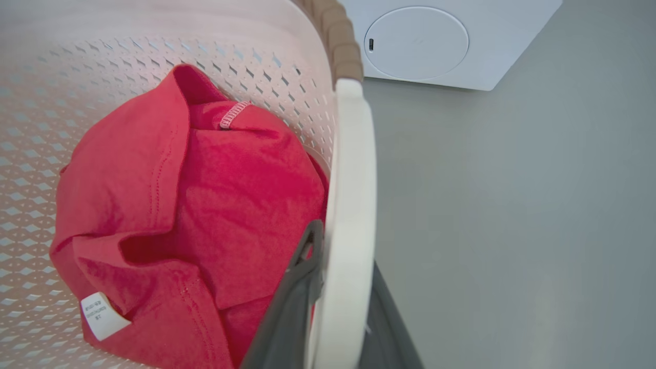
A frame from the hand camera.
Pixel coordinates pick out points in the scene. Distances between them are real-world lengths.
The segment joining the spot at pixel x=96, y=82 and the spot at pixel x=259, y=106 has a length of 12.9 centimeters.
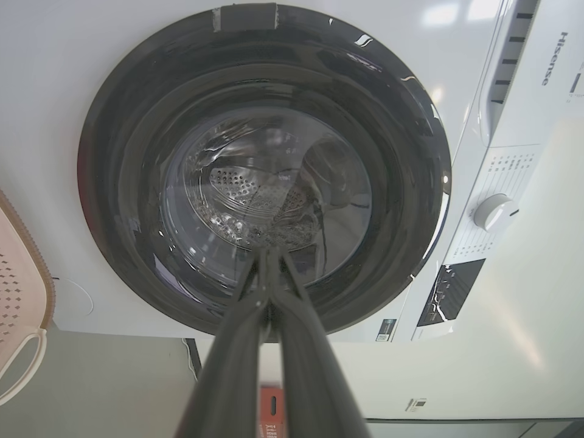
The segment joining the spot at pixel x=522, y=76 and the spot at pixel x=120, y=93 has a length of 52.1 centimeters.
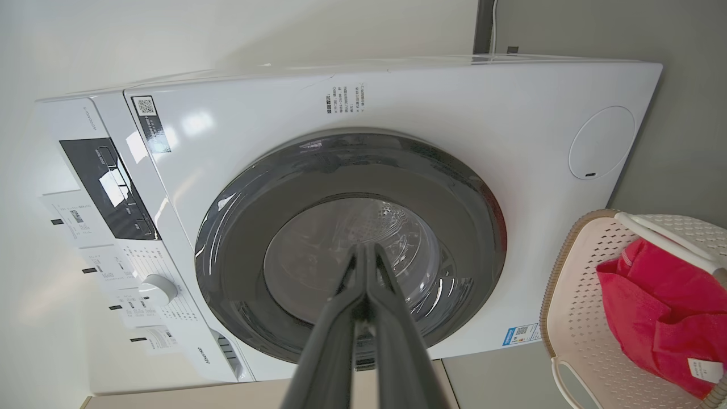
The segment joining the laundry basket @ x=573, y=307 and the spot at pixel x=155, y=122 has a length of 73.0 centimeters.
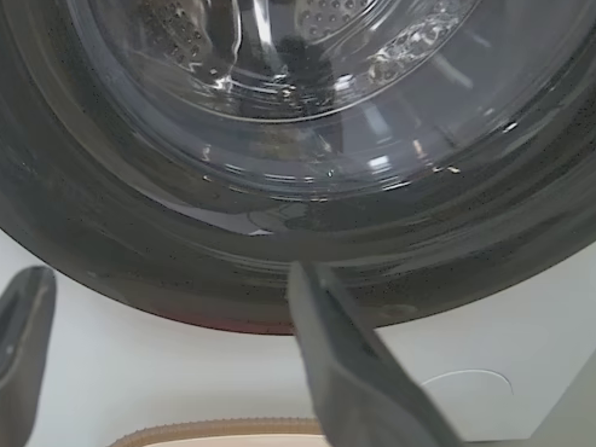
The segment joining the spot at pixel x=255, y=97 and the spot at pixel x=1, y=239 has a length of 21.2 centimeters.
